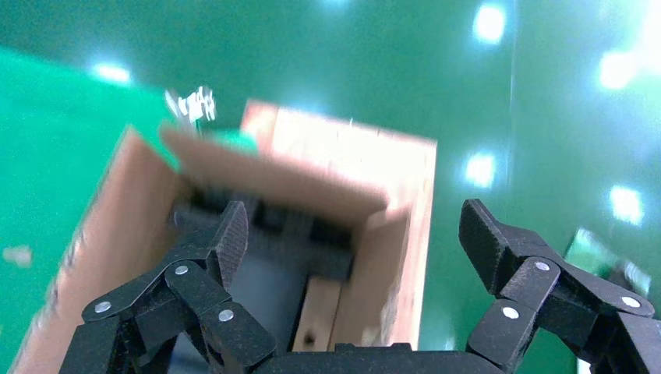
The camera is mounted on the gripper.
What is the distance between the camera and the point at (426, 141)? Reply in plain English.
Around 20.7 inches.
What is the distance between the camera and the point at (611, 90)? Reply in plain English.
Around 23.3 inches.
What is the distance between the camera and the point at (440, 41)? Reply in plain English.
Around 22.3 inches.
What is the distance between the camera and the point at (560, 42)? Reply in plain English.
Around 23.4 inches.
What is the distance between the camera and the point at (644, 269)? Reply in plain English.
Around 21.7 inches.
